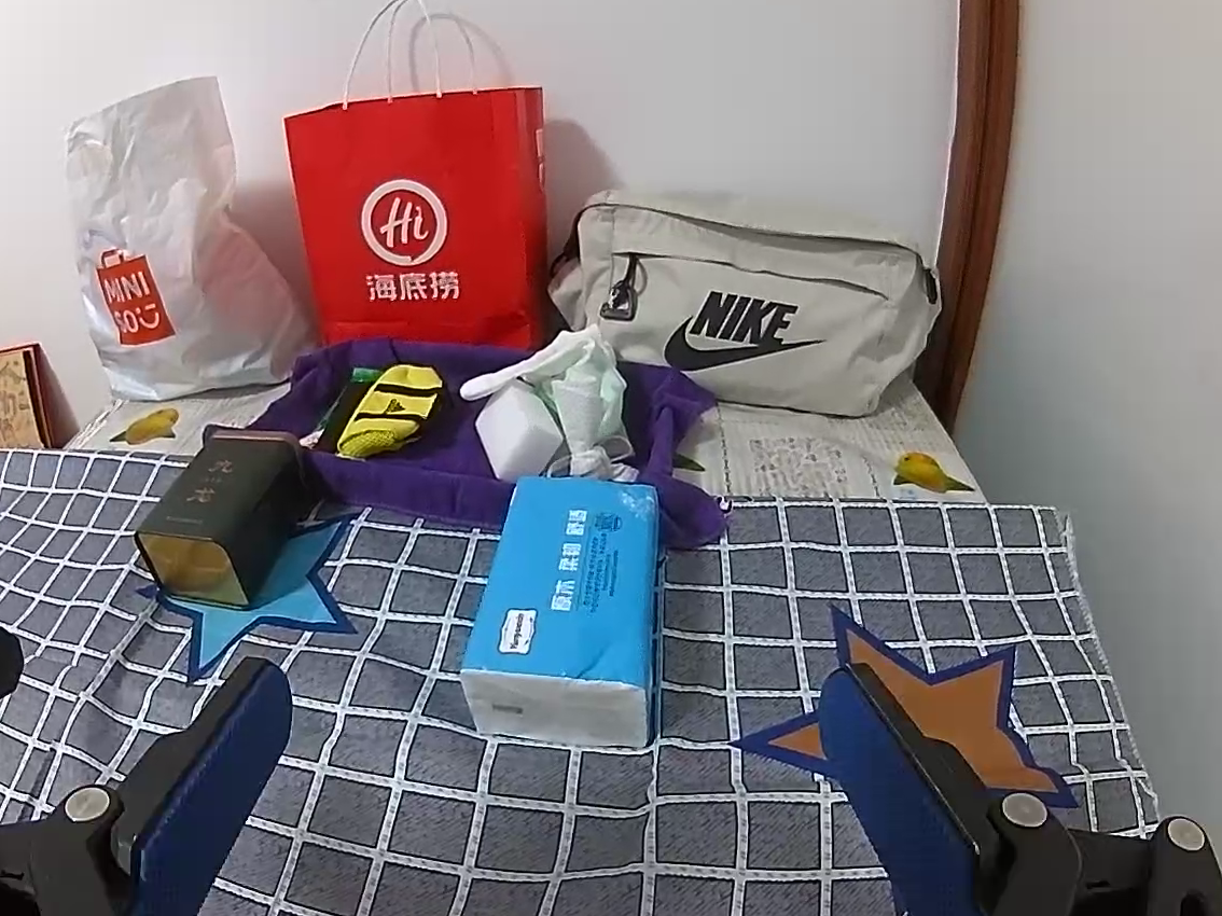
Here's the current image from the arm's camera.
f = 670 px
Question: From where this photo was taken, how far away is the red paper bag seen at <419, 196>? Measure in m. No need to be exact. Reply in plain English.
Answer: The red paper bag seen at <419, 196> sits 0.56m from the camera.

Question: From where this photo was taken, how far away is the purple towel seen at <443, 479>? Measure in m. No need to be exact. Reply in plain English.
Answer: The purple towel seen at <443, 479> sits 0.45m from the camera.

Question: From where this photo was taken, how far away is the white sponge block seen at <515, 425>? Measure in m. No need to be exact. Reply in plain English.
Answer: The white sponge block seen at <515, 425> sits 0.48m from the camera.

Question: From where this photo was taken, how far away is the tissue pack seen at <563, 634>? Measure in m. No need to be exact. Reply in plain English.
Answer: The tissue pack seen at <563, 634> sits 0.31m from the camera.

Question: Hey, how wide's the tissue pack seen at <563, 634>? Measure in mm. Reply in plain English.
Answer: For the tissue pack seen at <563, 634>, the width is 88mm.

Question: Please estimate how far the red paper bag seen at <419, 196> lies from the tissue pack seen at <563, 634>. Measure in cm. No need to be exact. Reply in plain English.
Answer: distance from the red paper bag seen at <419, 196> to the tissue pack seen at <563, 634> is roughly 44cm

